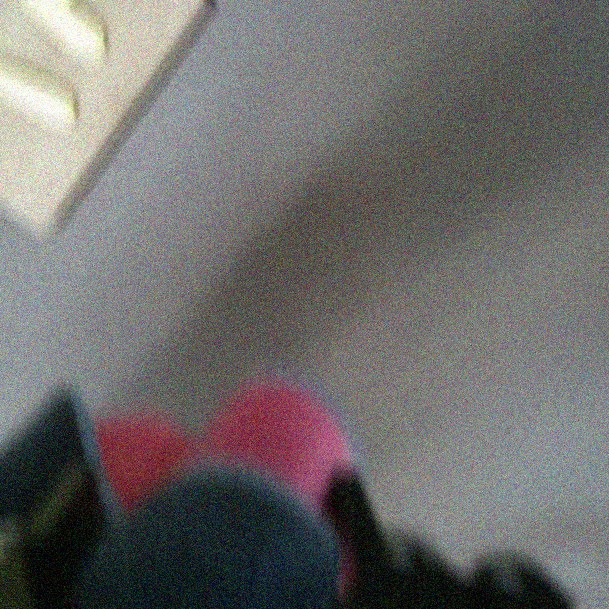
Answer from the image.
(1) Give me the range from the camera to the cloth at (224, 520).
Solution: ~11.7 centimeters
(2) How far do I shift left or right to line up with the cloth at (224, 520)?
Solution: right: 0.4 centimeters
